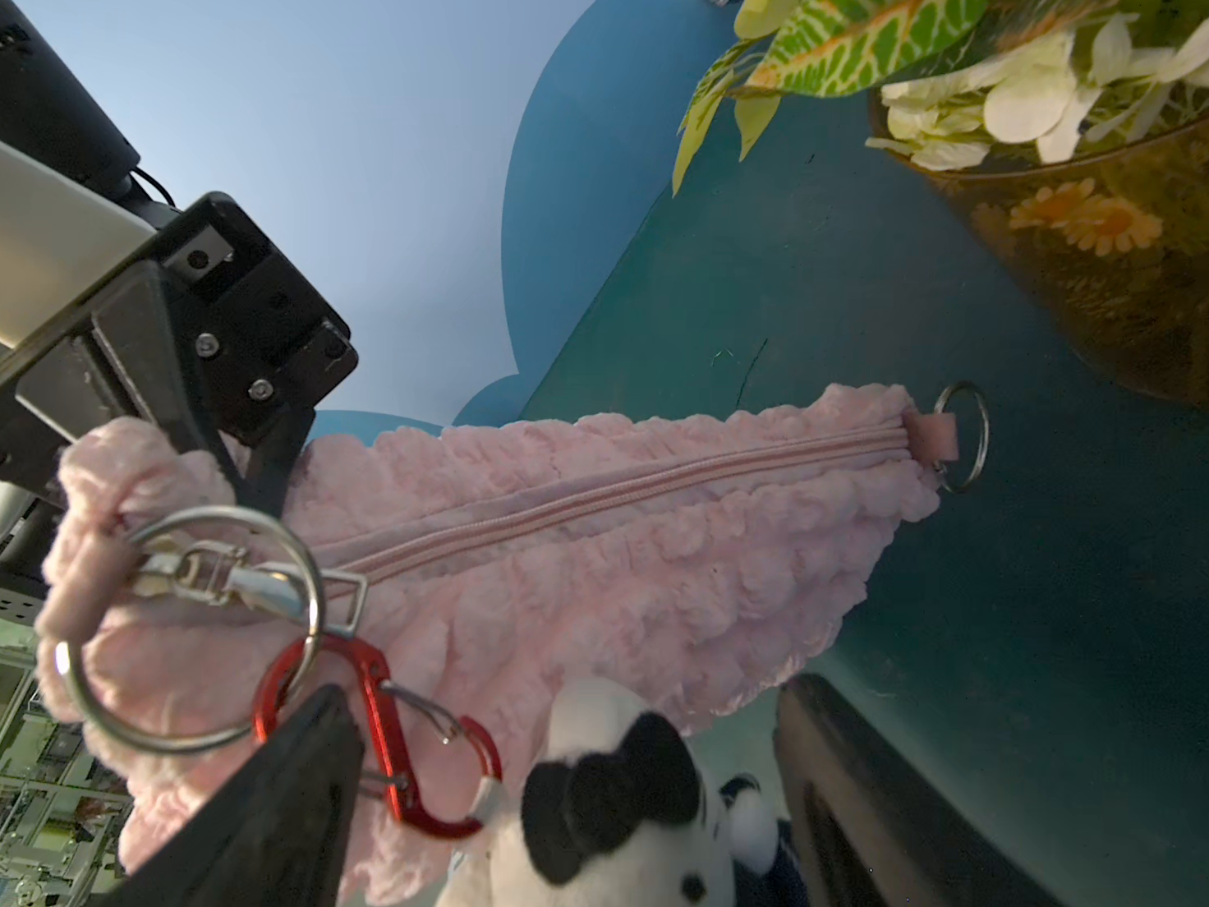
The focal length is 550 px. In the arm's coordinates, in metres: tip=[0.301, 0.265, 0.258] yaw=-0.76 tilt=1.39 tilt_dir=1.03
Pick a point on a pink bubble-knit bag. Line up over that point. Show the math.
Pink bubble-knit bag: pixel (574, 538)
Spot straight below the gripper: (1077, 896)
Error right in the image ~ -0.029 m
Error up in the image ~ 0.064 m
Image right, in the arm's axes = (cos(yaw), sin(yaw)) = (cos(-0.76), sin(-0.76)) = (0.725, -0.689)
Image up, in the arm's axes = (-sin(yaw), cos(yaw)) = (0.689, 0.725)
Move = error right * image right + error up * image up = -0.029 * (0.725, -0.689) + 0.064 * (0.689, 0.725) = (0.023, 0.066) m
Goal = tip + move = (0.301, 0.265) + (0.023, 0.066) = (0.324, 0.331) m
Length of the move = sqrt(0.023**2 + 0.066**2) = 0.070 m
Lined up before the move (within 0.02 m)? 0.070 >= 0.02, so no
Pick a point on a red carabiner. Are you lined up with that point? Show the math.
Red carabiner: pixel (393, 743)
Spot straight below the gripper: (1077, 896)
Error right in the image ~ -0.045 m
Error up in the image ~ 0.005 m
Image right, in the arm's axes = (cos(yaw), sin(yaw)) = (cos(-0.76), sin(-0.76)) = (0.725, -0.689)
Image up, in the arm's axes = (-sin(yaw), cos(yaw)) = (0.689, 0.725)
Move = error right * image right + error up * image up = -0.045 * (0.725, -0.689) + 0.005 * (0.689, 0.725) = (-0.029, 0.035) m
Goal = tip + move = (0.301, 0.265) + (-0.029, 0.035) = (0.272, 0.300) m
Length of the move = sqrt((-0.029)**2 + 0.035**2) = 0.045 m
Lined up (within 0.02 m)? 0.045 >= 0.02, so no
